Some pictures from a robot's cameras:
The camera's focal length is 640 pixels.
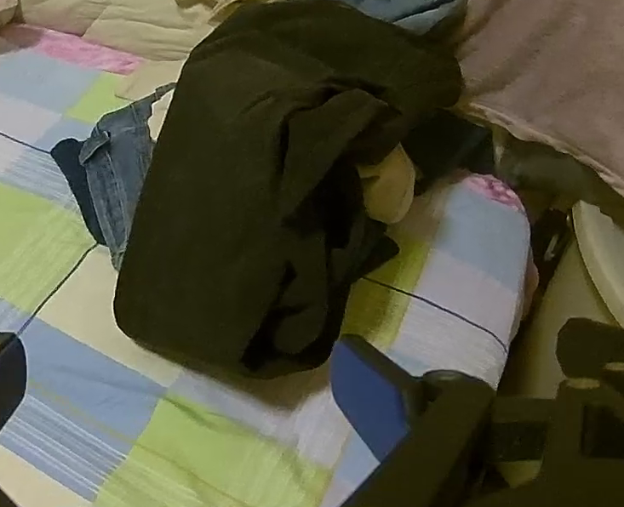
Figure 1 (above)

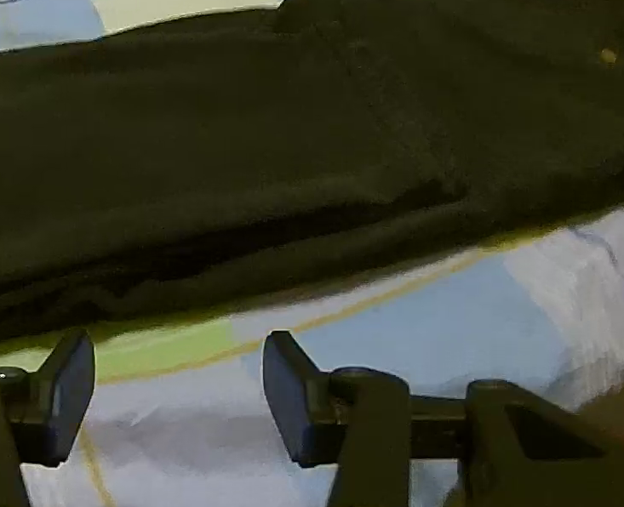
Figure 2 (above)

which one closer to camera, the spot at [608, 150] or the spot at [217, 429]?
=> the spot at [217, 429]
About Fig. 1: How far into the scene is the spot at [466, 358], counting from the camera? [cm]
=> around 63.0 cm
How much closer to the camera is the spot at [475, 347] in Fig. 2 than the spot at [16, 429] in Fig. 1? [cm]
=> 23.6 cm
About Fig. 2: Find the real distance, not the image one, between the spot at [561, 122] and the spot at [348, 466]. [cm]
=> around 37.4 cm
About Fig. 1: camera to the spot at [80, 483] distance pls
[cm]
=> around 50.5 cm
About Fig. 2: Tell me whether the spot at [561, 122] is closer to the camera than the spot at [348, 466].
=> no
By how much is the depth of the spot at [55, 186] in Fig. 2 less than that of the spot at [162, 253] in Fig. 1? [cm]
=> 28.2 cm
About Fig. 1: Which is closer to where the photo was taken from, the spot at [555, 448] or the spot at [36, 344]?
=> the spot at [555, 448]
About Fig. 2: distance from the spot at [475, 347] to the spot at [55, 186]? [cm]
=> around 20.9 cm
